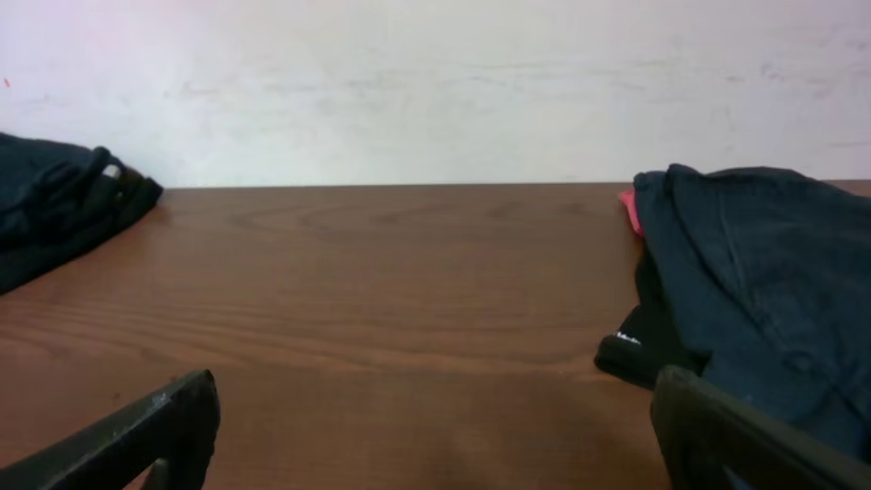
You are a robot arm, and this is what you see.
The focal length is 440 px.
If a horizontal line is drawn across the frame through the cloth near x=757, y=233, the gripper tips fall below it.
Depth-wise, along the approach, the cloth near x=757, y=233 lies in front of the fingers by 286 millimetres.
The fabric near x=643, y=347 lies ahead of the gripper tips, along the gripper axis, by 186 millimetres.
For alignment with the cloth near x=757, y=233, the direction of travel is right.
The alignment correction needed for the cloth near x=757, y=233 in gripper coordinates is 287 millimetres right and 82 millimetres down.
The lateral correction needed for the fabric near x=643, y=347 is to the right.
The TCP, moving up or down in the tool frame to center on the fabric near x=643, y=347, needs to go 129 millimetres down.
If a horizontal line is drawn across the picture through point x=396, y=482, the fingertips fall above it.
